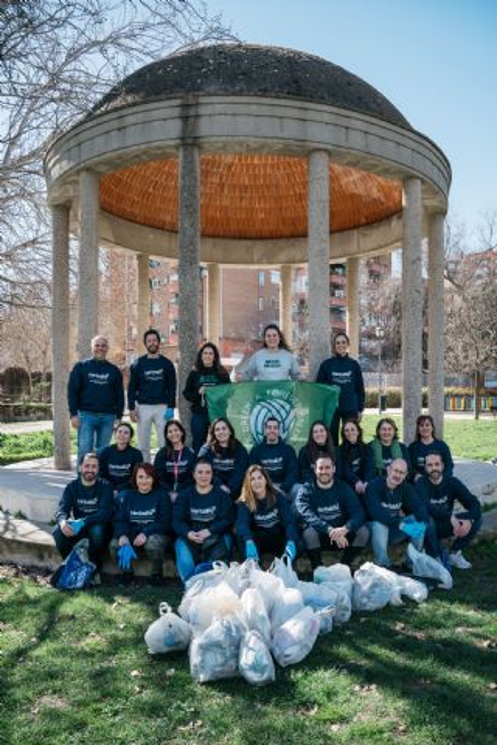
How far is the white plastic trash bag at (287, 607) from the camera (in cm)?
494.9
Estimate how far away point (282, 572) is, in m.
5.38
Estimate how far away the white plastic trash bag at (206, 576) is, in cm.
525.6
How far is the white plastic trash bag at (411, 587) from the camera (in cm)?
608.2
